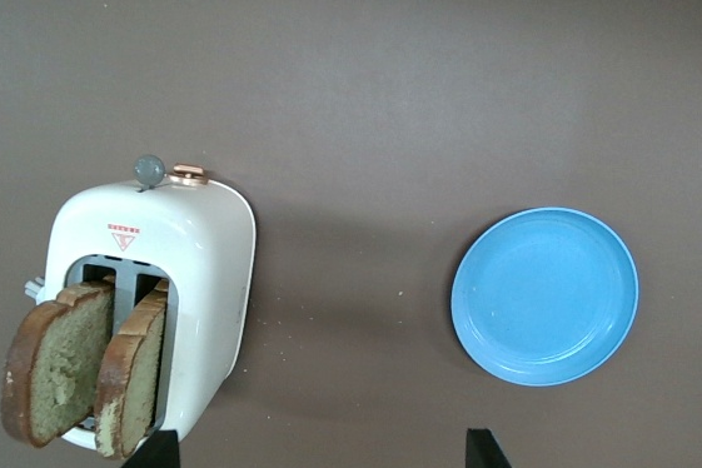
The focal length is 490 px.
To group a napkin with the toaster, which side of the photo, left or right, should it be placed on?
left

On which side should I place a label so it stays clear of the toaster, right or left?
right

